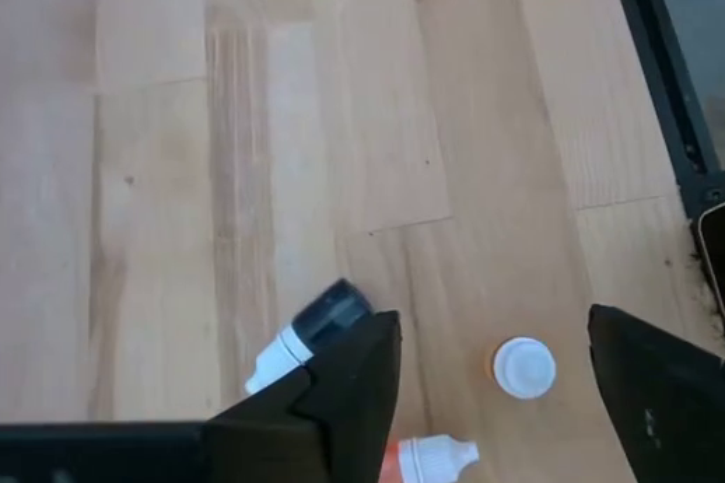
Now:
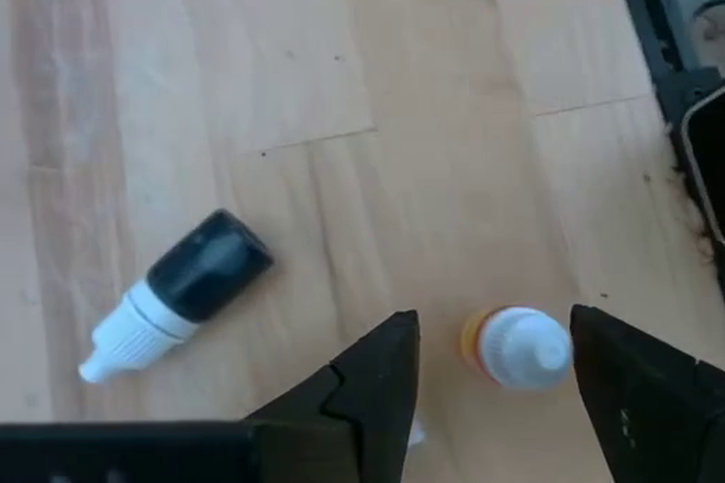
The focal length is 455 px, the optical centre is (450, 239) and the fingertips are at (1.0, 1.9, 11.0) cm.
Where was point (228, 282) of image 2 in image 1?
[345, 330]
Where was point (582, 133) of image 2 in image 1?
[615, 224]
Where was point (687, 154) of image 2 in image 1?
[702, 247]
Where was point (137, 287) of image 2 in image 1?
[286, 330]
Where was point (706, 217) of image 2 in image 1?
[717, 299]
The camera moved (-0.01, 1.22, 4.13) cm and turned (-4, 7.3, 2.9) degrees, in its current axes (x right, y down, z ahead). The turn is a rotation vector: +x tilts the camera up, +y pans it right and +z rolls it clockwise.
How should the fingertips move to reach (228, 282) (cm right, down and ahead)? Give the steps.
In image 1: (345, 330)
Lens distortion: small
Without the rotation = (345, 330) rotated by (4, -7.3, -2.9) degrees = (288, 307)
Disparity in x = 288 - 228 = 60 px
Pixels from centre = 288 - 450 = -162 px
Depth = (focal length × move right - pixels from centre × move ahead) / disparity = (455 × (-0.01) - (-162) × 4.13) / 60 = (-4.55 - (-669.06)) / 60 = 664.51 / 60 = 11.1 cm
Right of the camera = (x - centre x) × depth / focal length = (228 - 450) × 11.1 / 455 = -5.4 cm
Down from the camera = (y - centre y) × depth / focal length = (282 - 239) × 11.1 / 455 = 1.0 cm
From the fingertips = (right, down, depth) - fingertips = (-5.4, 1.0, 11.1) - (1.0, 1.9, 11.0) = (-6.4, -0.9, 0.1) cm
Between the fingers? no
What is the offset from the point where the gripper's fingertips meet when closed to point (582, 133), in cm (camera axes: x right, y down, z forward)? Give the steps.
In image 1: (615, 224)
Lens distortion: small
Without the rotation = (615, 224) rotated by (4, -7.3, -2.9) degrees = (551, 187)
Disparity in y = 187 - 133 = 54 px
Pixels from centre = 187 - 239 = -52 px
Depth = (focal length × move down - pixels from centre × move ahead) / disparity = (455 × 1.22 - (-52) × 4.13) / 54 = (555.1 - (-214.76)) / 54 = 769.86 / 54 = 14.3 cm
Right of the camera = (x - centre x) × depth / focal length = (582 - 450) × 14.3 / 455 = 4.1 cm
Down from the camera = (y - centre y) × depth / focal length = (133 - 239) × 14.3 / 455 = -3.3 cm
From the fingertips = (right, down, depth) - fingertips = (4.1, -3.3, 14.3) - (1.0, 1.9, 11.0) = (3.1, -5.2, 3.3) cm
Between the fingers? no
